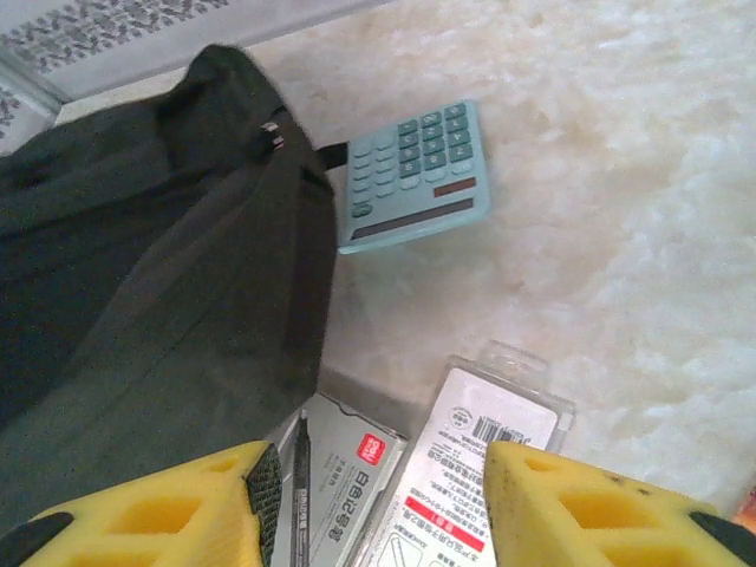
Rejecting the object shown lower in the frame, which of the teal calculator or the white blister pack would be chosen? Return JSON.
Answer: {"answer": "the teal calculator"}
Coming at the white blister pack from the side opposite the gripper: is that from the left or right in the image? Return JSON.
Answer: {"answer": "right"}
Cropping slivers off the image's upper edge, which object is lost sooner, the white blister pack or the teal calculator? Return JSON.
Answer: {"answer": "the teal calculator"}
